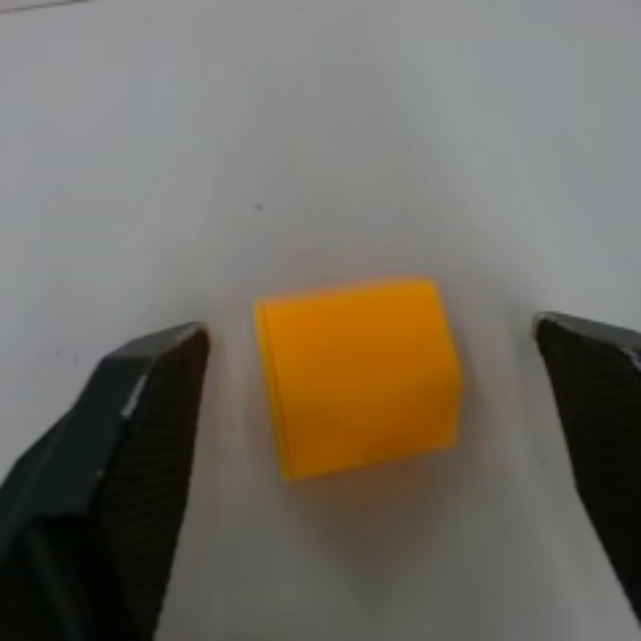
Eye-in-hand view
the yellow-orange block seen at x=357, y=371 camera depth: 93 mm
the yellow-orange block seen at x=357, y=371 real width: 32 mm
